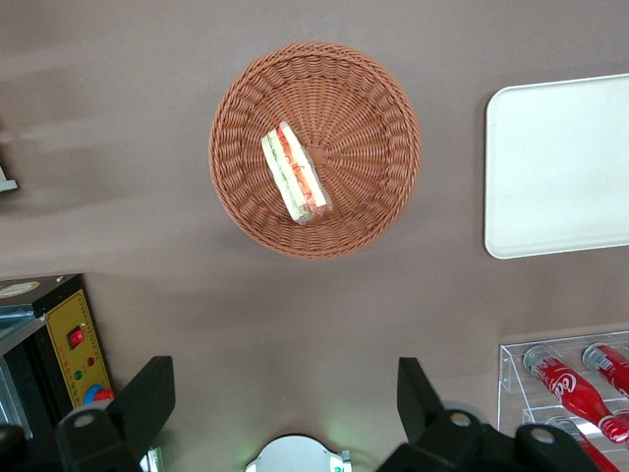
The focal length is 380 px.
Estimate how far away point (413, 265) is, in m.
0.634
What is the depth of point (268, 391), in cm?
69.4
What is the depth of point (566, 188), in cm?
60.1
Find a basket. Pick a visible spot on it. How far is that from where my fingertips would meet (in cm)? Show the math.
Where the fingertips would meet: pixel (288, 363), depth ≈ 16.3 cm
Basket: pixel (348, 110), depth ≈ 54.9 cm
Ahead = object depth - fingertip depth = 54.9 - 16.3 = 38.6 cm
Right of the fingertips ≈ 5.7 cm
Down from the fingertips ≈ -24.1 cm
Distance = √(ahead² + right² + down²) = √(38.6² + 5.7² + (-24.1)²) = 45.9 cm
